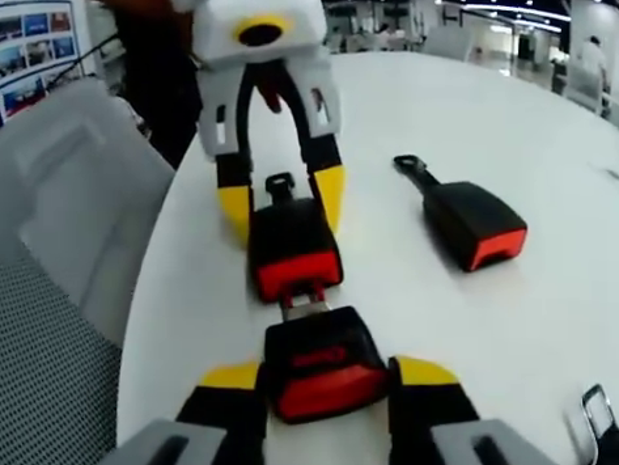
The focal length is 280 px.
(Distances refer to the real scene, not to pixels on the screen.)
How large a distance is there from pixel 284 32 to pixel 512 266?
0.197m

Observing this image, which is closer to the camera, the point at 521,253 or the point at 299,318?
the point at 299,318

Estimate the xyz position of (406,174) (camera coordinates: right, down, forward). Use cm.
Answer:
(9.1, -5.5, 24.7)

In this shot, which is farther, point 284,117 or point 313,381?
point 284,117

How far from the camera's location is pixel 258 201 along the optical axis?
0.246 metres

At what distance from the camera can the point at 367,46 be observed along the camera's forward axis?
4.634 m

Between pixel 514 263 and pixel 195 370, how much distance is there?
212mm

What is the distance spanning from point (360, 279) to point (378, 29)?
6.424 metres

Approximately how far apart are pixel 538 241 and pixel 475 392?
0.444 ft

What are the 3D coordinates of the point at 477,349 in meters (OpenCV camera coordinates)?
(0.087, 0.060, 0.116)

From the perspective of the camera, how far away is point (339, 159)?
17.7 cm

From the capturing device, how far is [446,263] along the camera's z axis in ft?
0.529

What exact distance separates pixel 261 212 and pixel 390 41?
588.9cm

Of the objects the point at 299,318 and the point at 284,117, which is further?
the point at 284,117

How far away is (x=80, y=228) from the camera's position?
0.605 ft

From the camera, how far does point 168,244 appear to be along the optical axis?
0.717 feet

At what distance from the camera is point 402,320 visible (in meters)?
0.138

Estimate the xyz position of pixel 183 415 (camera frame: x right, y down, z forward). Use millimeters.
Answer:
(-37, 52, 61)

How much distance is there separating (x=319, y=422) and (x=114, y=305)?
7.56 inches

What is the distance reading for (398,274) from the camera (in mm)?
162

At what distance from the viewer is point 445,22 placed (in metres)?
4.026

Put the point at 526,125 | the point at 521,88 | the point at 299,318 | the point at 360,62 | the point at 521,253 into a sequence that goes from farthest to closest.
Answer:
the point at 360,62 → the point at 521,88 → the point at 526,125 → the point at 521,253 → the point at 299,318

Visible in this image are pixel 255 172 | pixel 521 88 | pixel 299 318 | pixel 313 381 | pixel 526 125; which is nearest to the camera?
pixel 313 381
